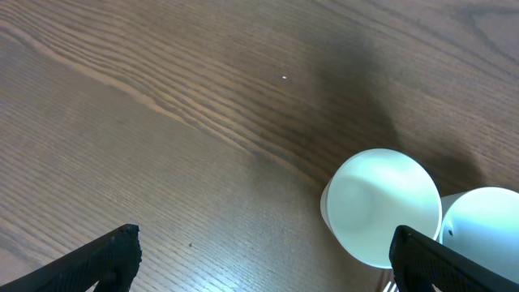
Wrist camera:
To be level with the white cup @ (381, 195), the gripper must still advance 13.1cm.
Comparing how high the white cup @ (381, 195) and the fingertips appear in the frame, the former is higher.
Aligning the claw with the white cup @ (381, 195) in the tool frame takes 11.4cm to the right and 7.8cm down.
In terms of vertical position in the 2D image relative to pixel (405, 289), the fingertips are further up.
